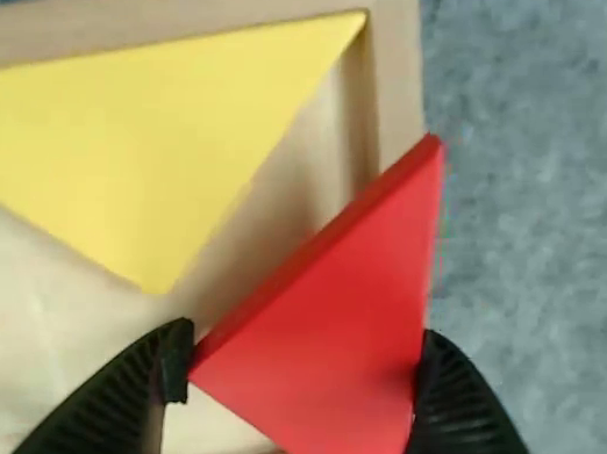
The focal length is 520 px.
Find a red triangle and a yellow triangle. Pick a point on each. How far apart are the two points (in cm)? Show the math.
Red triangle: pixel (313, 360), depth ≈ 9.3 cm
Yellow triangle: pixel (125, 151), depth ≈ 10.0 cm
Offset in the image plane ≈ 5.2 cm
Depth offset = 10.0 - 9.3 = 0.7 cm
Straight-line distance = sqrt(offset in the image plane^2 + depth offset^2) = sqrt(5.2^2 + 0.7^2) = 5.2 cm
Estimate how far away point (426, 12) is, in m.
0.105
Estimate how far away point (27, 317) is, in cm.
11.5
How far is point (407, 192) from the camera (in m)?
0.075
